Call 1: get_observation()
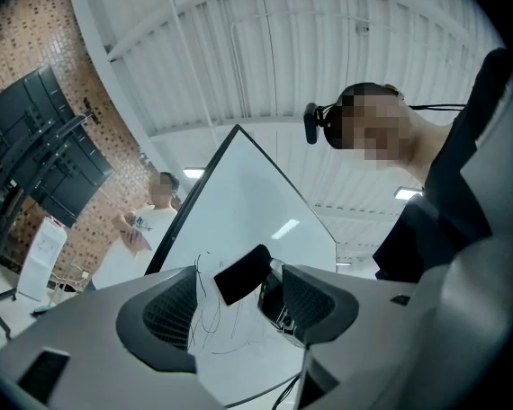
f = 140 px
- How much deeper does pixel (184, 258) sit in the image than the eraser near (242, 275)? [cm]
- about 4 cm
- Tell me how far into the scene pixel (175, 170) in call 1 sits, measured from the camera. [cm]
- about 254 cm
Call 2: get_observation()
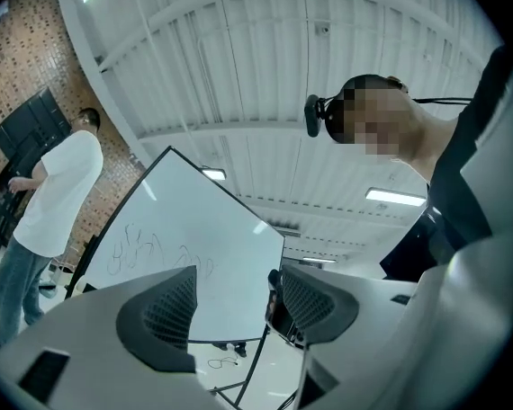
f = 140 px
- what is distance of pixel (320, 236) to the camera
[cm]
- about 400 cm
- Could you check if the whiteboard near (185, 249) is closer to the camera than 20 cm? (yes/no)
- no
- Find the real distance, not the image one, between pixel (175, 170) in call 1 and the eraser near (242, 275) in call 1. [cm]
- about 304 cm
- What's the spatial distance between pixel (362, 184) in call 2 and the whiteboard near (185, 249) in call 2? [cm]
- about 263 cm
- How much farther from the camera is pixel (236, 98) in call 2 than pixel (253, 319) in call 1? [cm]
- 104 cm
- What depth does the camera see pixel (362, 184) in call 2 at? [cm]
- about 202 cm
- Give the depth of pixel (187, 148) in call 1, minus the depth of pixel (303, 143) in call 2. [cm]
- 31 cm
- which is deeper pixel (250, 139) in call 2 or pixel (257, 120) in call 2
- pixel (250, 139) in call 2
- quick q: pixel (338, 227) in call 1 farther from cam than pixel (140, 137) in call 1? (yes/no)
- yes
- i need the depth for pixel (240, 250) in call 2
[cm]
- about 85 cm
